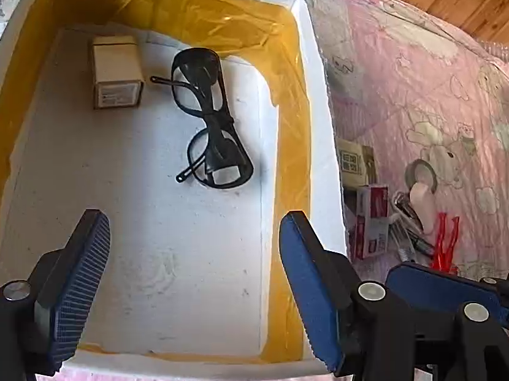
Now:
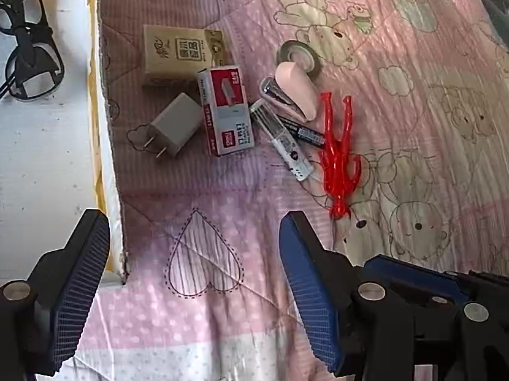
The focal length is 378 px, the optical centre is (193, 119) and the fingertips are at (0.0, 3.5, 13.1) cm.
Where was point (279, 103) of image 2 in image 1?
[406, 217]
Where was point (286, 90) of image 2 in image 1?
[415, 207]
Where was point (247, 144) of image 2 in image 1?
[382, 251]
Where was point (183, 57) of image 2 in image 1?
[345, 169]
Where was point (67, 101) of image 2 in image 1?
[243, 192]
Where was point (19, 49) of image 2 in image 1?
[208, 135]
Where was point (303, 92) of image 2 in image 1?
[429, 211]
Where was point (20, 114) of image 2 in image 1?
[199, 197]
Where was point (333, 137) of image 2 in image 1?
[441, 250]
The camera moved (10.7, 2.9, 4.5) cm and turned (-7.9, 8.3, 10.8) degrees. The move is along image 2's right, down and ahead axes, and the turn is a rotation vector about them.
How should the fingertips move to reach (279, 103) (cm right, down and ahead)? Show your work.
Same point in image 1: (406, 217)
Lens distortion: too large to triangulate
Depth ≈ 35.3 cm
Right of the camera ≈ 8.3 cm
Down from the camera ≈ -1.6 cm
Offset = (right, down, depth) − fingertips = (8.3, -1.6, 35.3) − (0.0, 3.5, 13.1) = (8.3, -5.1, 22.2) cm
Would closing now pinch that exact spot? no
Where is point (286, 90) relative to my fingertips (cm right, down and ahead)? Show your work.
Same point in image 1: (415, 207)
Lens distortion: too large to triangulate
Depth ≈ 33.4 cm
Right of the camera ≈ 8.5 cm
Down from the camera ≈ -2.6 cm
Offset = (right, down, depth) − fingertips = (8.5, -2.6, 33.4) − (0.0, 3.5, 13.1) = (8.5, -6.1, 20.3) cm
Would closing now pinch that exact spot? no
